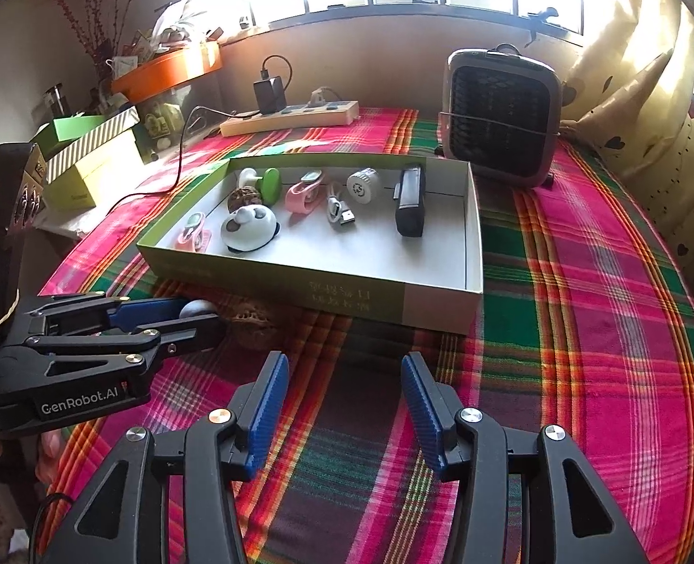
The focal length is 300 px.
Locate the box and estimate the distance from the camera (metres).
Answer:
[297, 289], 0.162 metres

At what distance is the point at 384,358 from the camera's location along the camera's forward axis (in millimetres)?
149

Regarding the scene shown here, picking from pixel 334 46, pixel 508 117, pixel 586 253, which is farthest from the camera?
pixel 334 46

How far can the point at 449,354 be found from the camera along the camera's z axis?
146 millimetres

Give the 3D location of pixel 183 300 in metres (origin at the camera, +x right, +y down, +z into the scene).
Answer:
(-0.106, 0.012, 0.171)

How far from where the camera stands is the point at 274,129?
0.448 metres

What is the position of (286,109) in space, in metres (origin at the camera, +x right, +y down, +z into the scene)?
(-0.108, -0.312, 0.459)

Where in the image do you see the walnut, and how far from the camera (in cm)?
[254,327], 14.5 cm

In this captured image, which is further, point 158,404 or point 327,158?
point 327,158

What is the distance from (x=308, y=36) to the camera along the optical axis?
45.0 cm

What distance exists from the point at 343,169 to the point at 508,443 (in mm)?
246

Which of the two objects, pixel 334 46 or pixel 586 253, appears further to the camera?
pixel 334 46

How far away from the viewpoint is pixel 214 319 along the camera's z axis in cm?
14.6

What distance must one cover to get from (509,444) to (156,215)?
1.253ft

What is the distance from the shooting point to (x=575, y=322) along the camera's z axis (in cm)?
14.5

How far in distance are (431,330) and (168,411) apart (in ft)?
0.517

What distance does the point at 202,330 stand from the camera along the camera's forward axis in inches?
5.55

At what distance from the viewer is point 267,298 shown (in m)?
0.180

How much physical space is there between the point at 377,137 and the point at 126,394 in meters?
0.389
